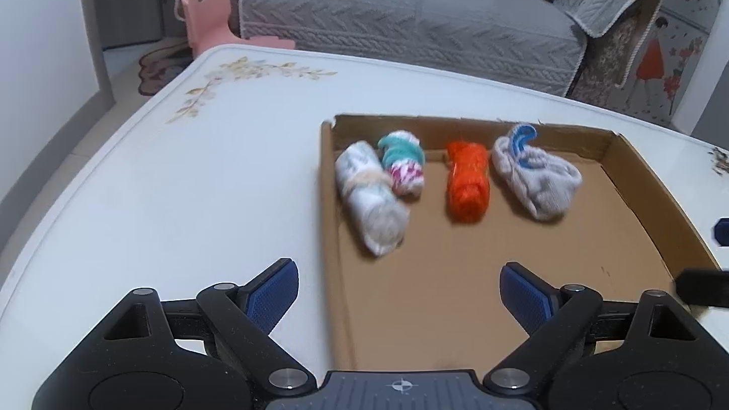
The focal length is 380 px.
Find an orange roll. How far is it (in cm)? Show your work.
Pixel: (468, 182)
Edges: (447, 182), (489, 182)
Size in pixels = 489 - 447 = 42 px
Real size ≈ 3.5 cm
Depth = focal length × real size / size in pixels = 380 × 3.5 / 42 = 31.7 cm
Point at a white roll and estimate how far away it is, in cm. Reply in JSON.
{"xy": [370, 200], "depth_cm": 26.7}
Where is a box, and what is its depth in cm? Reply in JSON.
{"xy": [649, 187], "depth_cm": 33.3}
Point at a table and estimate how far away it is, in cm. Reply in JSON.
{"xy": [176, 192], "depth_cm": 29.9}
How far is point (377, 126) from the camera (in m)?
0.339
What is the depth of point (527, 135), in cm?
34.8
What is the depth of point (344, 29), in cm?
112.1
